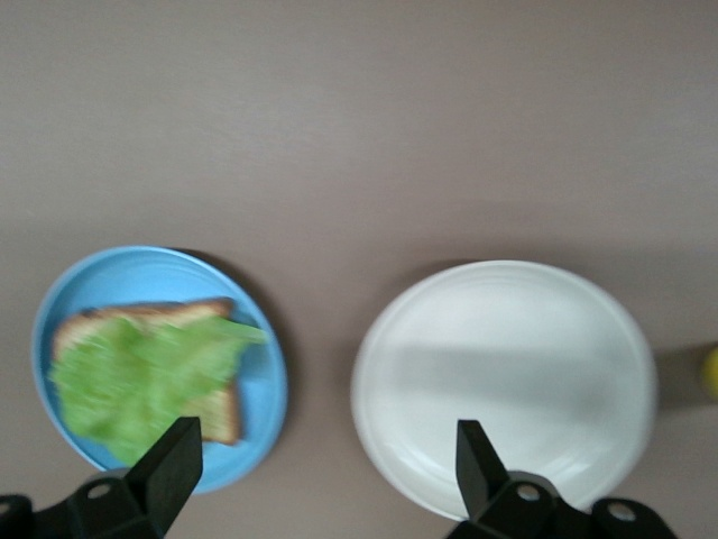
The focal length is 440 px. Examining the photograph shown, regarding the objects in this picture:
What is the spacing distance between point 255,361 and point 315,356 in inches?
1.82

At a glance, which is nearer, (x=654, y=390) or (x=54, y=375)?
(x=654, y=390)

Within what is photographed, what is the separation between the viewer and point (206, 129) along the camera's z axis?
0.31 m

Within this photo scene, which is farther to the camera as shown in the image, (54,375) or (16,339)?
(16,339)

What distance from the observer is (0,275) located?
352 millimetres

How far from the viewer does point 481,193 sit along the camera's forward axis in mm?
298

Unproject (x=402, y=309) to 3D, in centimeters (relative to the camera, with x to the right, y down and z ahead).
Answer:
(2.7, 2.6, 29.4)

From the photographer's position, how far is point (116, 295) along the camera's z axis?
0.33 m

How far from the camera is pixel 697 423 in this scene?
1.012 ft

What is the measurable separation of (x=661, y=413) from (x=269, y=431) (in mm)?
288

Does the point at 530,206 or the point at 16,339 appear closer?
the point at 530,206

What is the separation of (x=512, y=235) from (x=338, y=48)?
174mm

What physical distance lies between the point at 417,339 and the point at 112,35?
308 millimetres

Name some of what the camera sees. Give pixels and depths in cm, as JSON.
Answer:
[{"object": "white plate", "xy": [504, 387], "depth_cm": 31.4}]

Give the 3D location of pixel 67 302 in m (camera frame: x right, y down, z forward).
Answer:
(-0.228, 0.024, 0.334)

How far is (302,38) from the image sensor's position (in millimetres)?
294

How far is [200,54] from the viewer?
0.30 meters

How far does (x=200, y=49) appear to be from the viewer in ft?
0.99
